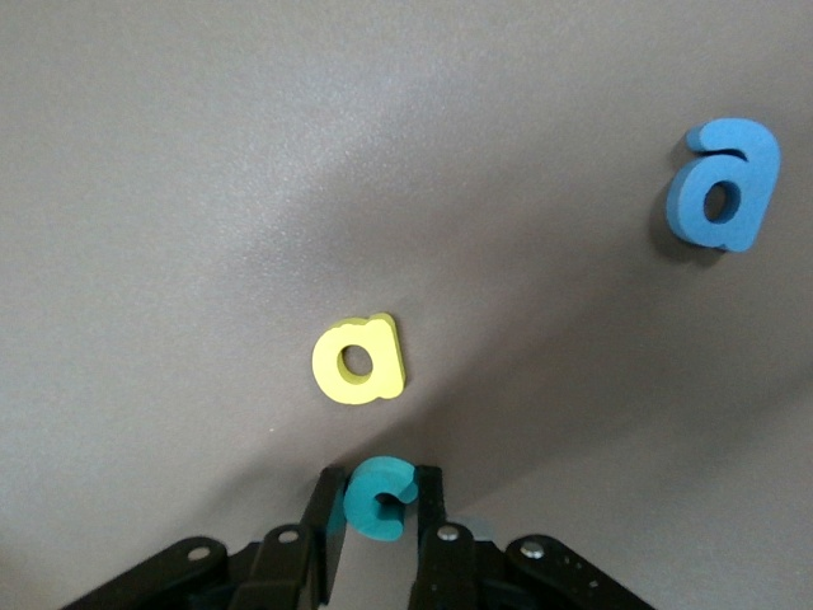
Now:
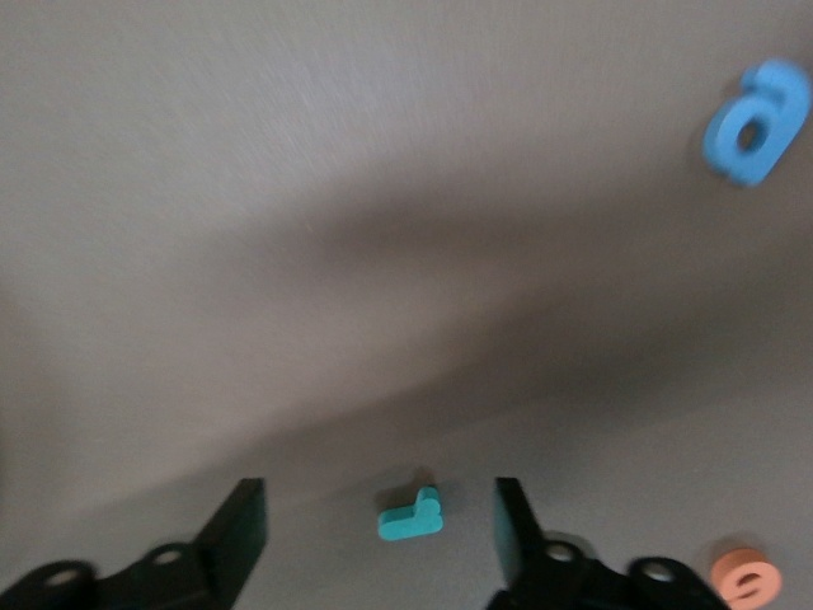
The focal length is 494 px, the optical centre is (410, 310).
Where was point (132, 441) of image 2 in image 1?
out of view
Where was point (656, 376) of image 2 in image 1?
[704, 483]
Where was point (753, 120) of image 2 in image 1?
[718, 183]
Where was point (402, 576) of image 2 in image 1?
out of view
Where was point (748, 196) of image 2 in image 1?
[745, 261]
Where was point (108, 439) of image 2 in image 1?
out of view
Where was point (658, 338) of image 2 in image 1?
[691, 442]
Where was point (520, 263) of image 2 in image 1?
[502, 406]
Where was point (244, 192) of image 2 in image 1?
[197, 413]
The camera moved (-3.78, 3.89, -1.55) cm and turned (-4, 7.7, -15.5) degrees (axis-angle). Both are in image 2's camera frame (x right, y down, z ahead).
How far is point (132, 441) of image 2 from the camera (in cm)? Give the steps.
In image 1: out of view, so can't triangulate
Depth: about 18.3 cm
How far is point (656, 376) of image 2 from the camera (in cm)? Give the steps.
In image 1: (704, 483)
Lens distortion: small
Corrected for the turn = (704, 483) rotated by (4, -7.7, 15.5) degrees = (569, 494)
Shift in y = 494 - 376 = 118 px
Pixels from centre = 494 - 310 = 184 px
Depth = (focal length * move down - pixels from centre * move ahead) / shift = (494 * 3.89 - 184 * (-1.55)) / 118 = (1921.66 - (-285.2)) / 118 = 2206.86 / 118 = 18.7 cm
